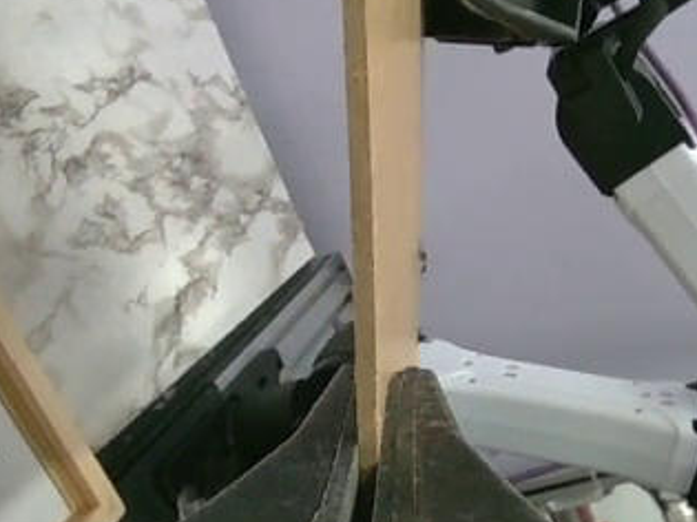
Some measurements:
Prompt: Checking: how far is the point at (284, 184) from my camera right now, in centimetres?
Response: 90.1 centimetres

Prompt: Give me the range from the camera to the point at (164, 34). (Unit: centimetres)
Response: 74.4 centimetres

Prompt: Say the depth of the point at (456, 51). (Unit: centimetres)
Response: 81.2 centimetres

Prompt: How far does the point at (295, 136) lie from the point of view of this shot, in centimetres?
Response: 88.1 centimetres

Prompt: Camera-wise, the point at (23, 295) or the point at (543, 270), which is closer?
Response: the point at (23, 295)

Prompt: Could you estimate how far the point at (618, 279) is from the camera, in centimetres?
Response: 84.7 centimetres

